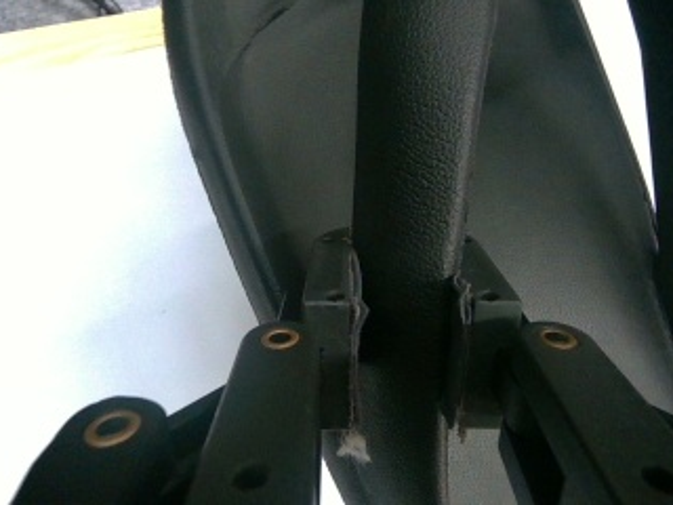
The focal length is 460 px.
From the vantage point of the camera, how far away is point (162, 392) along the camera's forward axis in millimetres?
304

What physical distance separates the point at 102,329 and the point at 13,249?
0.079m

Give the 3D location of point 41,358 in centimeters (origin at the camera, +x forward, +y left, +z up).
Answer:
(29.4, 18.8, -6.8)

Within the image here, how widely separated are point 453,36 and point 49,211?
0.324m

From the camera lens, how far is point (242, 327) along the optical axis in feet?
1.062

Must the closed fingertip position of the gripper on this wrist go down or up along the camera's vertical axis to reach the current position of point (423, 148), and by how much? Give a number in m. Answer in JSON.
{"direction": "up", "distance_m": 0.025}

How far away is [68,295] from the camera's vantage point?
12.05 inches

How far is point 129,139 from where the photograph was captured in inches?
13.35

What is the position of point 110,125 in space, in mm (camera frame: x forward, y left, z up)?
(339, 166, 94)

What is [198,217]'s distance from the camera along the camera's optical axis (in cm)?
33.6

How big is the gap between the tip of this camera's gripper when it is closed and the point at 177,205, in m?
0.259

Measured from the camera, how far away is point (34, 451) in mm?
282

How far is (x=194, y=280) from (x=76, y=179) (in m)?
0.109

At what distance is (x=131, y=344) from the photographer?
1.006 feet

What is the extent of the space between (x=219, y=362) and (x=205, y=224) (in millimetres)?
100

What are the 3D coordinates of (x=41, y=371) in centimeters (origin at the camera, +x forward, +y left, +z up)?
(29.2, 18.7, -7.5)

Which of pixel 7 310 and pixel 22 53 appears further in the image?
pixel 22 53

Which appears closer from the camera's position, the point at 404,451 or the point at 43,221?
the point at 404,451

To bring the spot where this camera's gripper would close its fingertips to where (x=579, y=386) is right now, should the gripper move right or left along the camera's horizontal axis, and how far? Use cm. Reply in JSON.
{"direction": "right", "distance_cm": 2.1}

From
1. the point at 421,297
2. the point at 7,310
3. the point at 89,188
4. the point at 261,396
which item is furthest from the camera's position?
the point at 89,188

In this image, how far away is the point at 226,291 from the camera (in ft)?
1.073

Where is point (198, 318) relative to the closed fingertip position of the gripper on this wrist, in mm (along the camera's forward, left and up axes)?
(206, 108, -38)

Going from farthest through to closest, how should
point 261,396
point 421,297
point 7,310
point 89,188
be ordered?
point 89,188
point 7,310
point 421,297
point 261,396

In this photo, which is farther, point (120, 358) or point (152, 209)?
point (152, 209)

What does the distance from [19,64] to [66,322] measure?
7.71 inches

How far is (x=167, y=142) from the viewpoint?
344 mm

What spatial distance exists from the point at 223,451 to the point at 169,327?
282 mm
